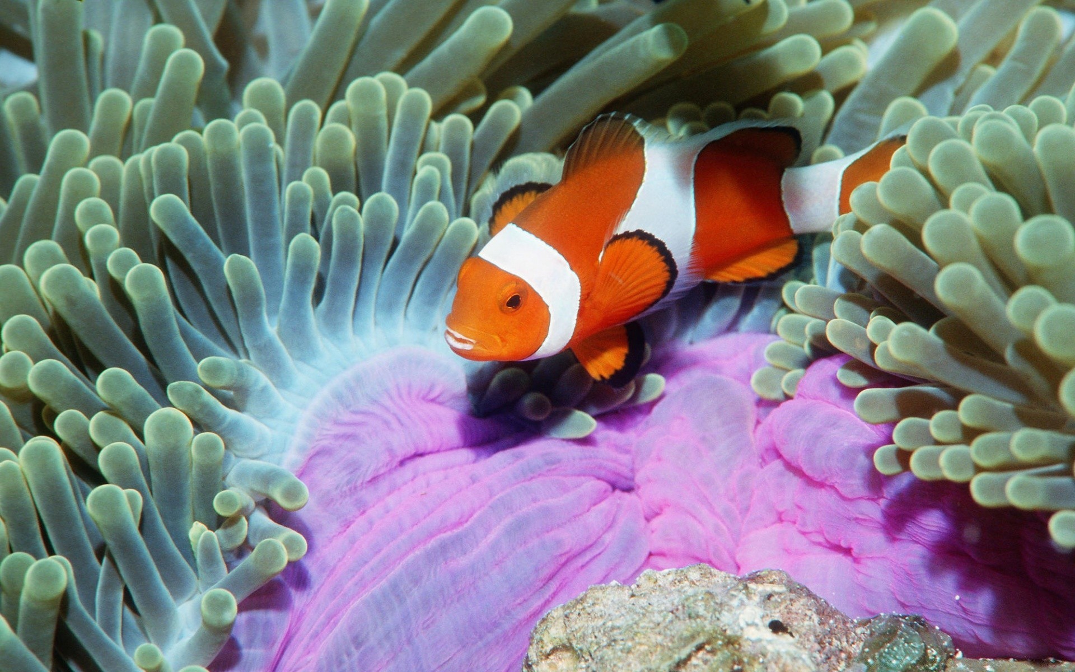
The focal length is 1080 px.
- depth to the orange clownfish body near 642,237: 6.2 inches
- distance camera to the spot at 218,224: 6.5 inches
- straight-line distance the orange clownfish body near 642,237 to the spot at 218,224: 2.5 inches
- the spot at 980,572 camera distance: 5.7 inches
- true distance the spot at 462,422 to the spot at 980,572: 3.0 inches
- measured depth of the spot at 462,422: 6.6 inches
